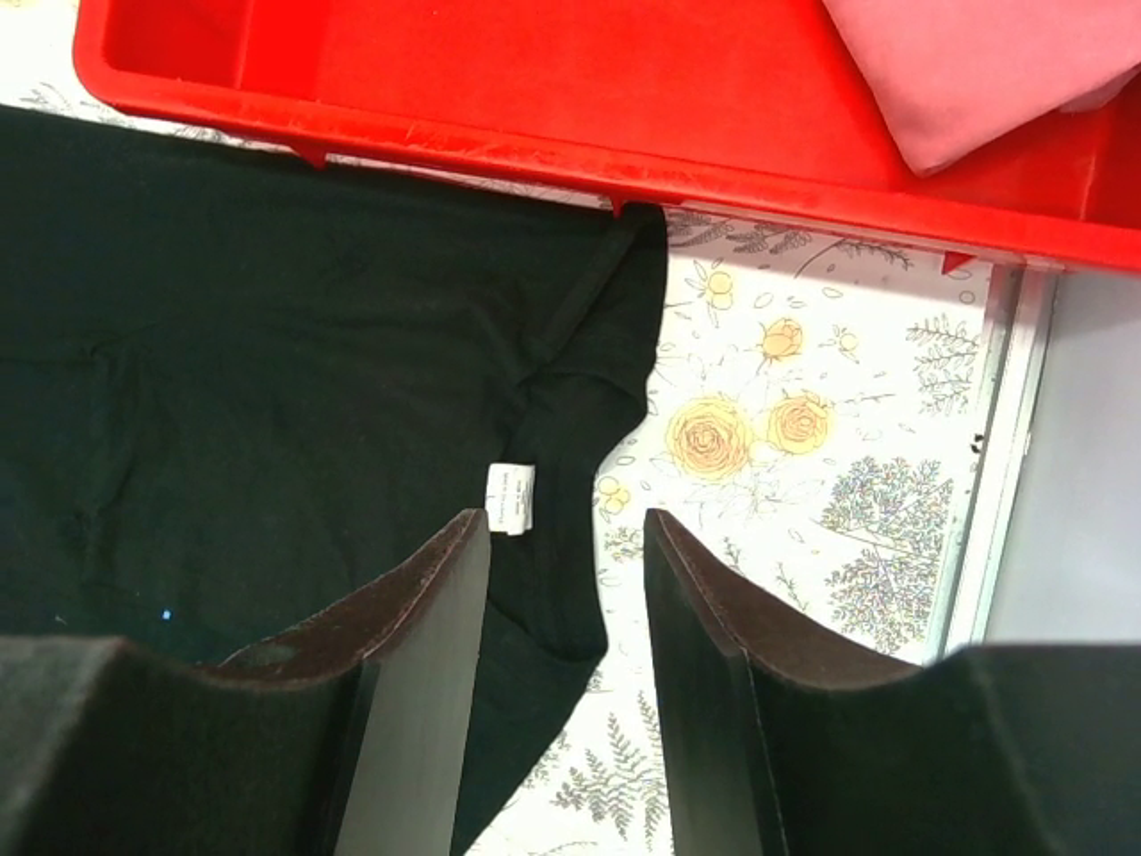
> Measure the width of the white neck label from the image.
A) 2.1cm
B) 9.7cm
C) 4.5cm
A)
> Please report the distance between the lens and the white neck label.
A) 31.8cm
B) 14.5cm
C) 6.6cm
D) 69.9cm
A)
> The length of the white neck label is what?
A) 1.5cm
B) 3.2cm
C) 6.9cm
B)
